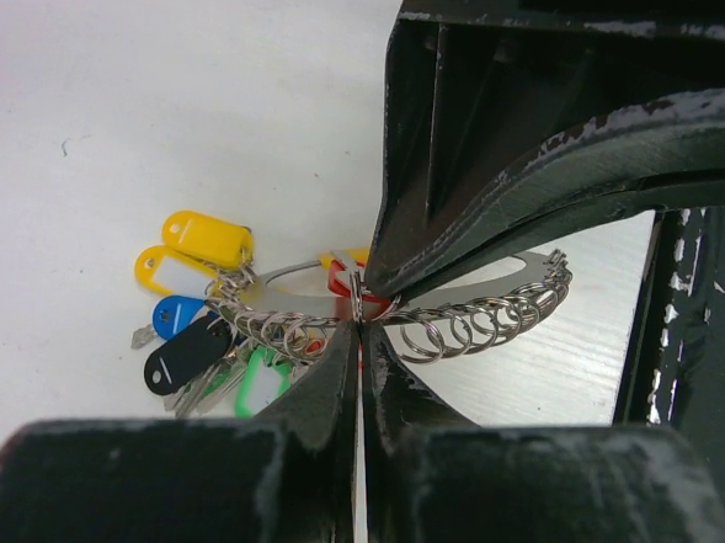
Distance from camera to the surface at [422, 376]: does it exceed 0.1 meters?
yes
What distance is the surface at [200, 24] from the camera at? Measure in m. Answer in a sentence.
The depth of the surface at [200, 24] is 0.275 meters.
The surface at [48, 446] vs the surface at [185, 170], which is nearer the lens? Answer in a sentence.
When the surface at [48, 446] and the surface at [185, 170] are compared by distance to the camera, the closer is the surface at [48, 446].
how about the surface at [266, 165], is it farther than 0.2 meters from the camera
yes
